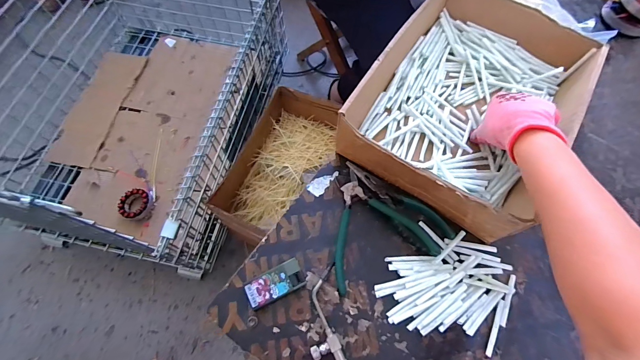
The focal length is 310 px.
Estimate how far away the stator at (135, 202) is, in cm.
86.0
